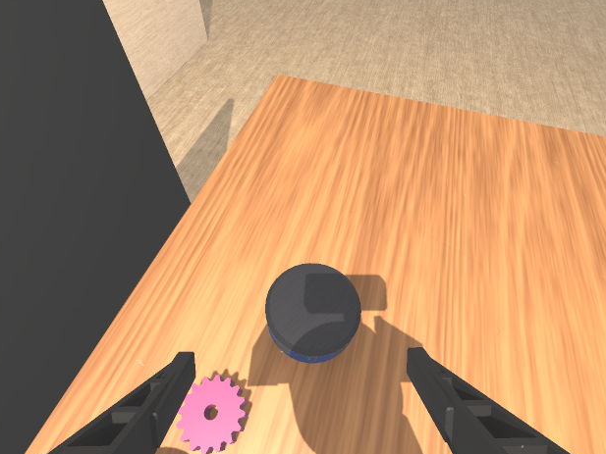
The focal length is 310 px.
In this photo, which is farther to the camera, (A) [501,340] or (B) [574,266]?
(B) [574,266]

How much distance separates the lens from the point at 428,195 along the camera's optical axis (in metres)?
0.39

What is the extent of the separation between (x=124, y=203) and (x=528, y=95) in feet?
7.81

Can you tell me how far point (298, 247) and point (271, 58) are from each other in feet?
7.21

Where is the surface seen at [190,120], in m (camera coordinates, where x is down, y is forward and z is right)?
(-0.613, 1.749, -0.647)

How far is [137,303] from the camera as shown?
0.30 meters

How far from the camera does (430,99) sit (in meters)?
1.92

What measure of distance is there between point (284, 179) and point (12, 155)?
16.95 inches

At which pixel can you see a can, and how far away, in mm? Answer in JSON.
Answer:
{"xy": [312, 312], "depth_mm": 266}

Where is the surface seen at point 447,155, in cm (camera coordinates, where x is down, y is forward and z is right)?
(-10.1, 43.4, 20.3)

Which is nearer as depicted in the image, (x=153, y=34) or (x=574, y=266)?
(x=574, y=266)

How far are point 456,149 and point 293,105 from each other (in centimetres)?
25.5

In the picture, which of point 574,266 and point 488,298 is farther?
point 574,266

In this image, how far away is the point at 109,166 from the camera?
65.2cm

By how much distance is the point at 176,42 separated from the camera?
76.89 inches

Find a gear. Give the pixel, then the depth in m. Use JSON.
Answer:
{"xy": [201, 414], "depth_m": 0.233}

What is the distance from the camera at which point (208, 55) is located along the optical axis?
2.16 metres

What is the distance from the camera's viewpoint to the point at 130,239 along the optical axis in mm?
776

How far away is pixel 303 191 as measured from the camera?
389mm
